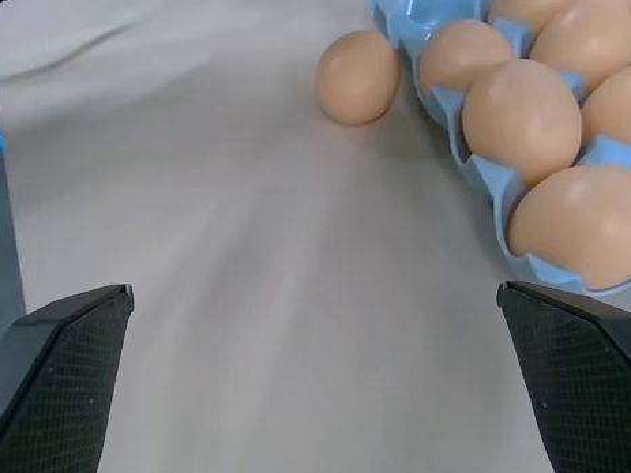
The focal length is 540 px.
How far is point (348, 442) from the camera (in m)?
0.162
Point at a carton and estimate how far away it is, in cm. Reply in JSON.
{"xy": [494, 191], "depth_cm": 19.3}
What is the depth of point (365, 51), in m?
0.249
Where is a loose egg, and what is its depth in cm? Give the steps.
Pixel: (359, 75)
Edges: (358, 32), (358, 124)
Apparent span = 124 − 32 = 92 px
True span ≈ 4.2 cm
Distance from the camera = focal length × true span ÷ apparent span = 540 × 4.2 ÷ 92 = 24.7 cm
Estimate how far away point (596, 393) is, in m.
0.074
